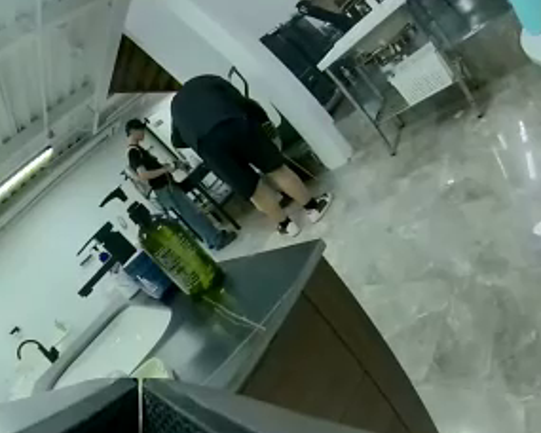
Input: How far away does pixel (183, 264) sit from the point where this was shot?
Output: 34.5 cm
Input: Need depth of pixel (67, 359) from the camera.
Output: 56.8 cm
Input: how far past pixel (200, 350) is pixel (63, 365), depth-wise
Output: 28.6 cm
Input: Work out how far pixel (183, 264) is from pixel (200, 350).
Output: 11.8 cm
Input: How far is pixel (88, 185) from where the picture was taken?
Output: 373.5 cm
